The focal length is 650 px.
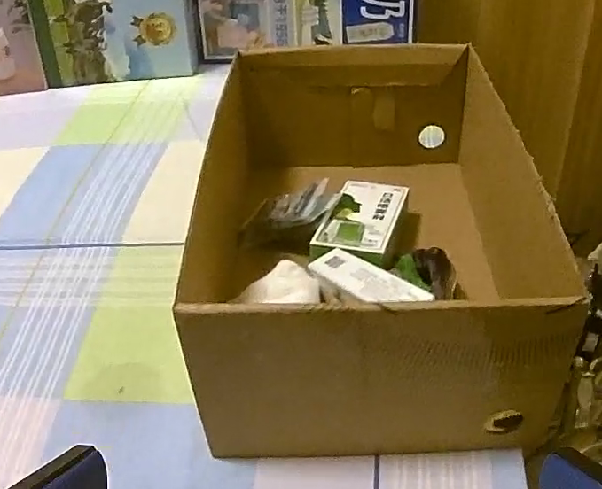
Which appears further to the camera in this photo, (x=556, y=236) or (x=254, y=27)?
(x=254, y=27)

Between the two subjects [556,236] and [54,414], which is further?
[54,414]

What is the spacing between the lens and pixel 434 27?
905mm

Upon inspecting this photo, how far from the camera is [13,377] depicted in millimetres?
467

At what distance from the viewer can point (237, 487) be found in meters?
0.389

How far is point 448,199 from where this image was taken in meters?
0.611

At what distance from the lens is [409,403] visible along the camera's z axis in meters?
0.366

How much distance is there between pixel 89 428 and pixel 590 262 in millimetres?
867

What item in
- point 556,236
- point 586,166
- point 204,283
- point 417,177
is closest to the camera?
point 556,236

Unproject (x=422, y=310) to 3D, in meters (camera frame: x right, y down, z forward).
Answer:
(0.059, 0.032, 0.321)

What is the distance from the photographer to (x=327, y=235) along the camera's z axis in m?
0.505

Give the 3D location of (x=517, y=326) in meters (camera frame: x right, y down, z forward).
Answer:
(0.111, 0.041, 0.327)

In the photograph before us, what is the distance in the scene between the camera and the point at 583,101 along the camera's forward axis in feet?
3.189

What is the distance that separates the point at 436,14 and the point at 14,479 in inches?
31.23

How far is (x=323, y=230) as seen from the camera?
1.668 ft

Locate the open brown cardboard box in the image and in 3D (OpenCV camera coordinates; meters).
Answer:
(371, 382), at (0.038, 0.075, 0.355)

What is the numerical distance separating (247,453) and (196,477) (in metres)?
0.036

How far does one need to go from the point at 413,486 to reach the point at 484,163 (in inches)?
11.10
